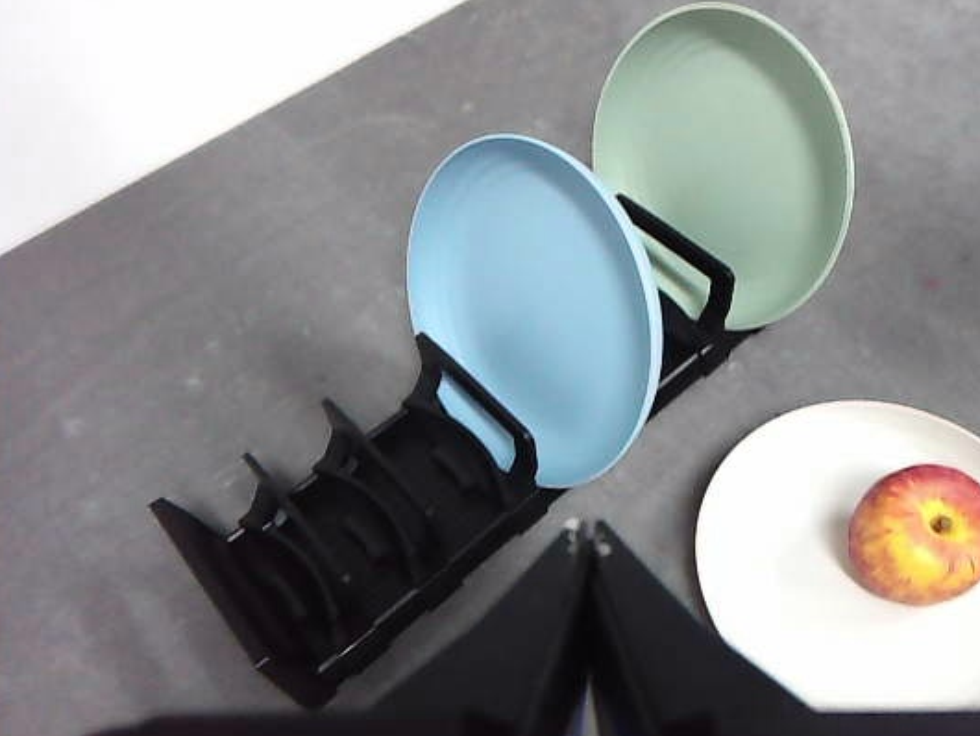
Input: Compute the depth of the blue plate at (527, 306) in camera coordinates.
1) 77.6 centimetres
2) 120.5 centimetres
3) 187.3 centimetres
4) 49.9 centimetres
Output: 4)
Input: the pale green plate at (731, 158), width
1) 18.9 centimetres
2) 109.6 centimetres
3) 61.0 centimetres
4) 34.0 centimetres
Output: 1)
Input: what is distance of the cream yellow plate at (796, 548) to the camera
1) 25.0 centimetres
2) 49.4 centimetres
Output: 2)
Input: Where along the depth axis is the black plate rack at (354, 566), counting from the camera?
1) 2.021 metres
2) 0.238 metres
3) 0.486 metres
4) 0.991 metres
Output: 3)
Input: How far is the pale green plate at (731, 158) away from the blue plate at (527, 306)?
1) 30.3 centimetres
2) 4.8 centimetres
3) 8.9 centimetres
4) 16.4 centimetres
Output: 4)
